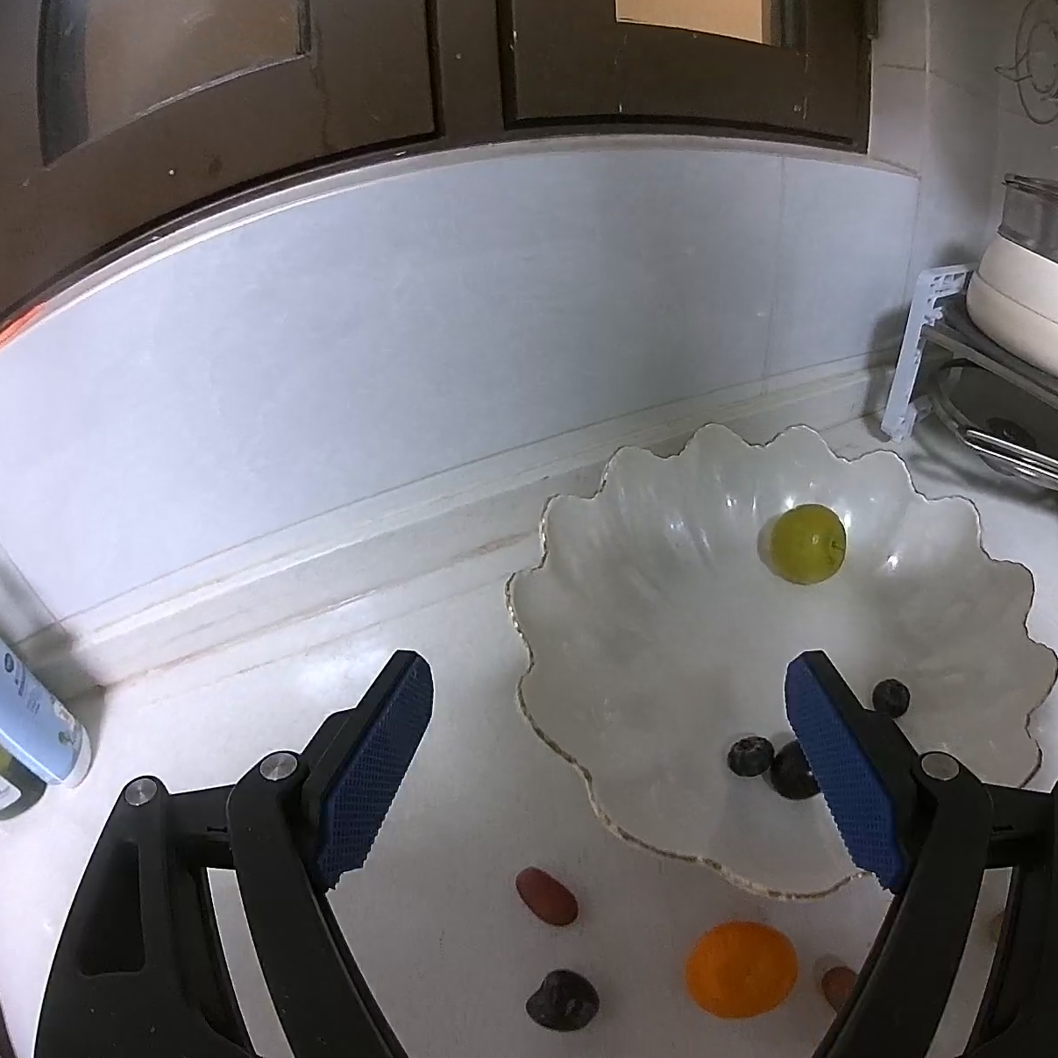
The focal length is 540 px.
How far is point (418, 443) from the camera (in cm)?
31.3
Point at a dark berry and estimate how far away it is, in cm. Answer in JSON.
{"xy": [748, 759], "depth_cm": 22.2}
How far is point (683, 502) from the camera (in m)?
0.33
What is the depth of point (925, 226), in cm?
40.2
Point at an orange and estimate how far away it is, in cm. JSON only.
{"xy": [728, 964], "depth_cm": 14.5}
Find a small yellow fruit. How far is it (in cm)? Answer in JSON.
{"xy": [806, 537], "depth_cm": 30.2}
